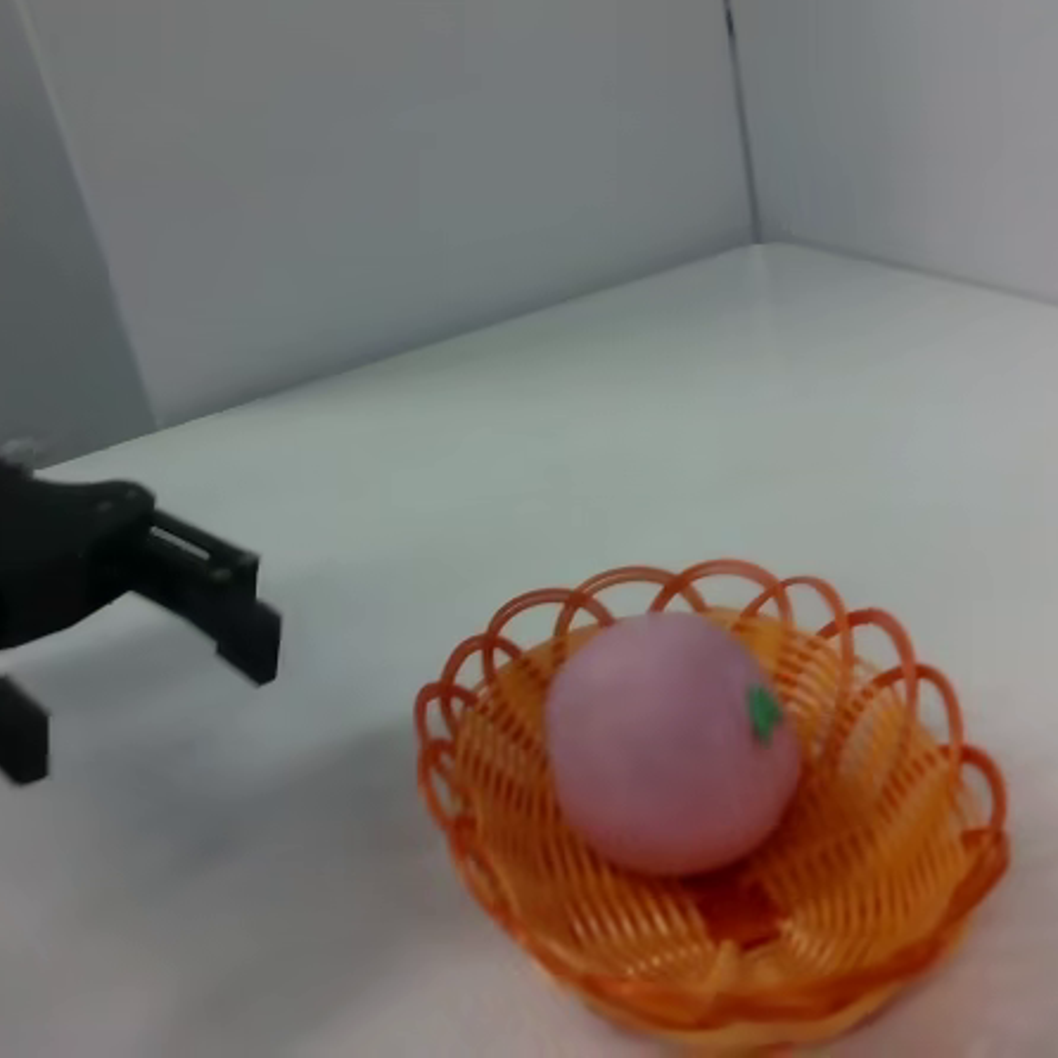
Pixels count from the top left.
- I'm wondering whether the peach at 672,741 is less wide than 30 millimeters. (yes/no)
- no
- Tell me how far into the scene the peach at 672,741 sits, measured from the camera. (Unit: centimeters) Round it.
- The peach at 672,741 sits about 33 centimeters away.
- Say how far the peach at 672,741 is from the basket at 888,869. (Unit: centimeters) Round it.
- Looks like 6 centimeters.
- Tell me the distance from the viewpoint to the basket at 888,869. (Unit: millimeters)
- Approximately 329 millimeters.
